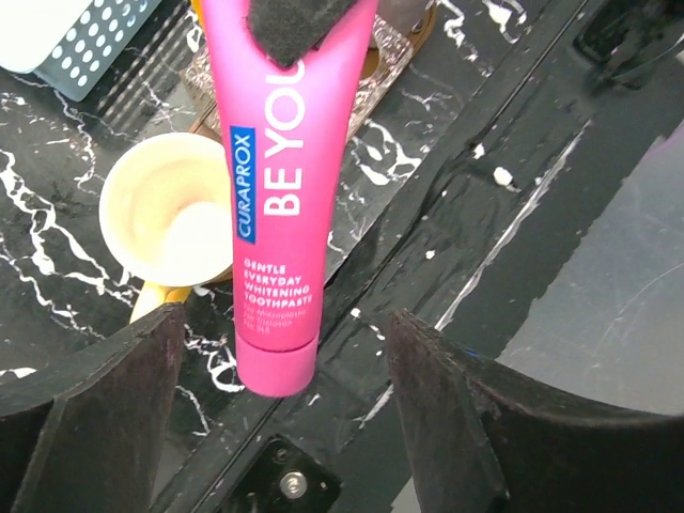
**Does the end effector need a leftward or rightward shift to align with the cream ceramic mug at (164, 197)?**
left

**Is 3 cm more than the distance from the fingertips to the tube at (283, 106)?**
nope

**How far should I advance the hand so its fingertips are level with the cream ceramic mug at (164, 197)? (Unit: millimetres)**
102

